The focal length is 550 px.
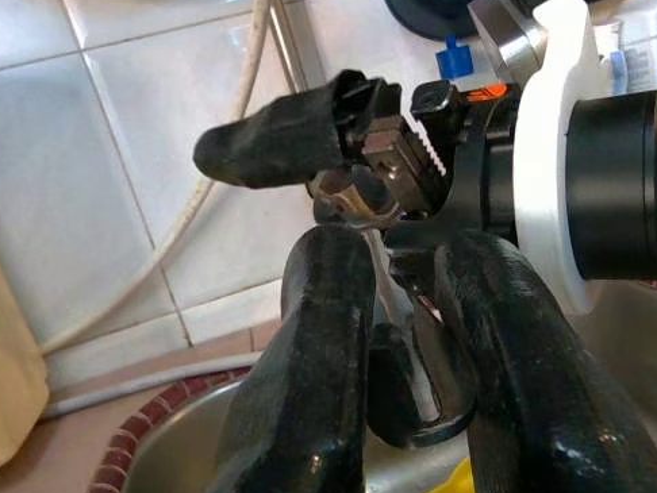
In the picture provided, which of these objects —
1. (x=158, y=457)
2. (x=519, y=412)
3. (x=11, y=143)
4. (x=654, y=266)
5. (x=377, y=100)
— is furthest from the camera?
(x=11, y=143)

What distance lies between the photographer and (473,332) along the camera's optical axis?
75 millimetres

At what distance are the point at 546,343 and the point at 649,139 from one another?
0.075 m

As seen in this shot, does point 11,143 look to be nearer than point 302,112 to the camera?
No

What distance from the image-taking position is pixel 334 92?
0.486ft

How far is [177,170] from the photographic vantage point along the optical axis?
487 mm

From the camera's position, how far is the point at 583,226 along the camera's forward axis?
0.121 m

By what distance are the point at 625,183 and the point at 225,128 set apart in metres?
0.123

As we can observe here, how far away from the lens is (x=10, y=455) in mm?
369

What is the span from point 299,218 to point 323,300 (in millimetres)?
440

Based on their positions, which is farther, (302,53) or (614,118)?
(302,53)

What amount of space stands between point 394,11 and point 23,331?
1.355 feet

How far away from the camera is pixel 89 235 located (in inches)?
19.00

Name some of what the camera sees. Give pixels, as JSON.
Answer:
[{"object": "handle", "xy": [398, 308]}]

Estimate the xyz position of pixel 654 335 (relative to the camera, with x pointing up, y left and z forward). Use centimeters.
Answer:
(-6.7, -24.3, 39.0)

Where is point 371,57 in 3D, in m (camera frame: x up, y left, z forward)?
(0.173, -0.039, 0.499)

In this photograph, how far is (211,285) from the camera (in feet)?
1.672

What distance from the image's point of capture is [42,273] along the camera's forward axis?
1.576 feet
